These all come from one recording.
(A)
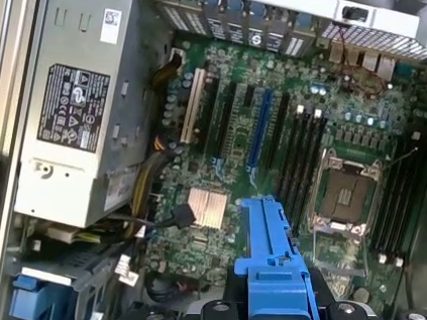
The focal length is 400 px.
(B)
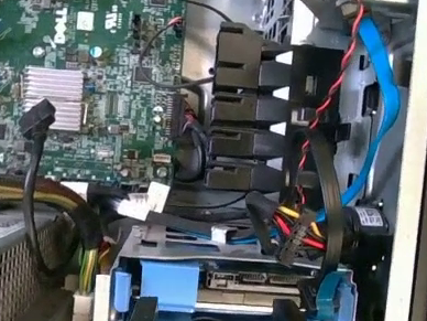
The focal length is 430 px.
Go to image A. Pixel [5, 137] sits 52cm from the camera.
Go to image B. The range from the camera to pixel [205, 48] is 35cm.
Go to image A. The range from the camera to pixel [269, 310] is 11cm.
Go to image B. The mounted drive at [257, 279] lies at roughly 21cm from the camera.
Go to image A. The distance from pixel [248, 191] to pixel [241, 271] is 35cm.
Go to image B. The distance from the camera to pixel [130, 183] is 33cm.
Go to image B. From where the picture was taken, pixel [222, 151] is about 26cm away.
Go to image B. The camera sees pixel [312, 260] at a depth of 22cm.
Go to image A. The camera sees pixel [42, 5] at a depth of 33cm.
